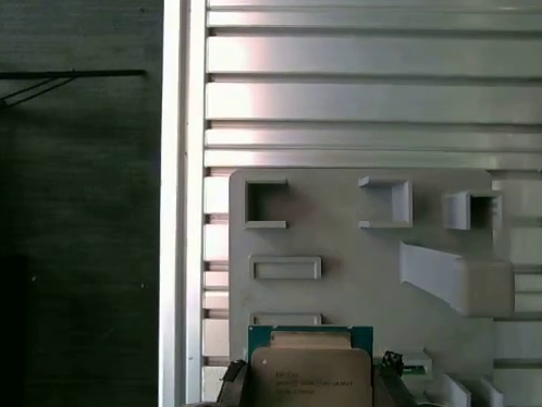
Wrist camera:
**Question:** Estimate the camera's range to the spot at (89, 232).
**Answer:** ~1.21m

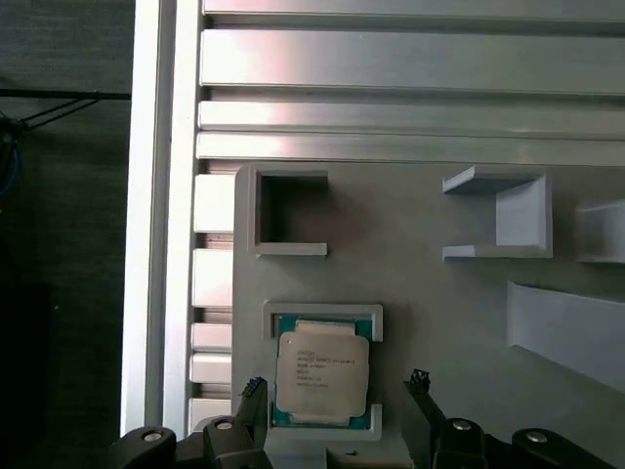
**Question:** Estimate the camera's range to the spot at (564, 236).
**Answer:** ~0.20m

